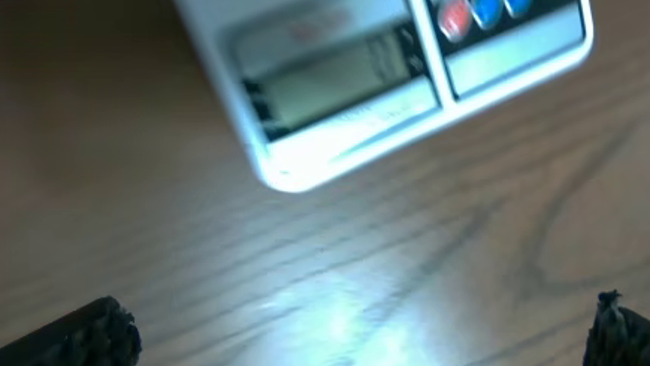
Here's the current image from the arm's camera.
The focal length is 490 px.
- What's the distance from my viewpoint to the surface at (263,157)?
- 6.9 inches.
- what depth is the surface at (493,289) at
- 8.8 inches.
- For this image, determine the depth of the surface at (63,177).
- 7.0 inches.
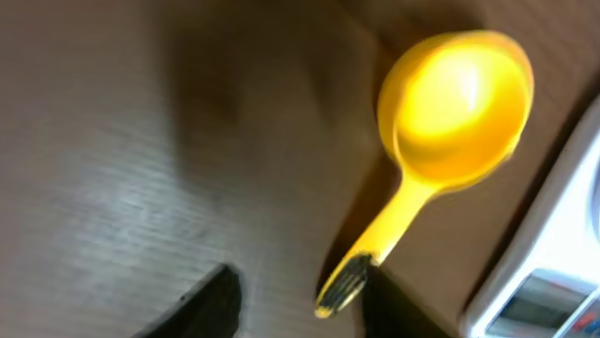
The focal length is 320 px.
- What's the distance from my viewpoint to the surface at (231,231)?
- 6.0 inches.
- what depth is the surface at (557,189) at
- 7.1 inches.
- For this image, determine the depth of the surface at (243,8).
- 5.1 inches.
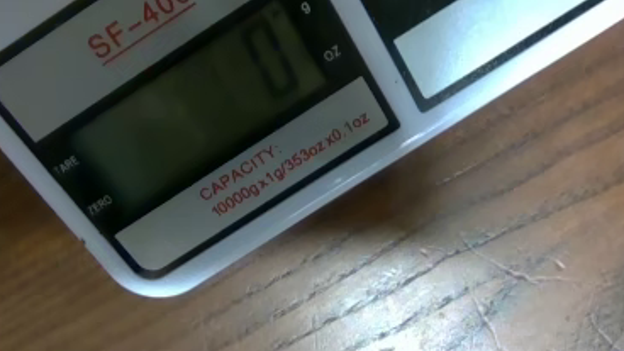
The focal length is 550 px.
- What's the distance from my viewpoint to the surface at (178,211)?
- 4.8 inches.
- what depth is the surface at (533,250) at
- 5.7 inches.
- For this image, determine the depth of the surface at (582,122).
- 5.5 inches.
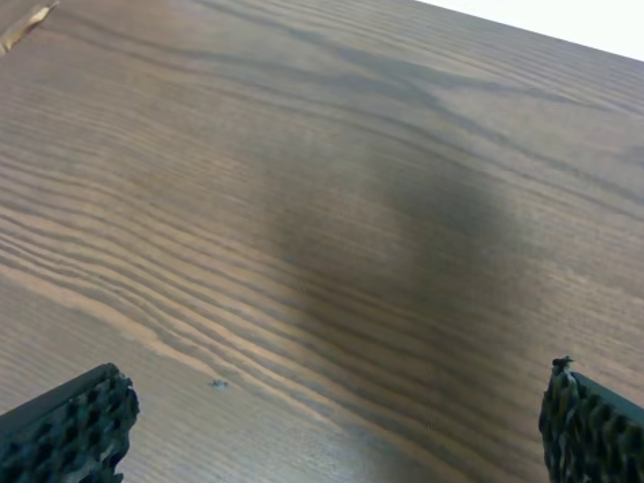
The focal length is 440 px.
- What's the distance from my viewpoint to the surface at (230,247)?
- 11.6 inches.
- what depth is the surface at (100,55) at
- 15.0 inches.
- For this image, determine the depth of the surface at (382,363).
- 10.1 inches.
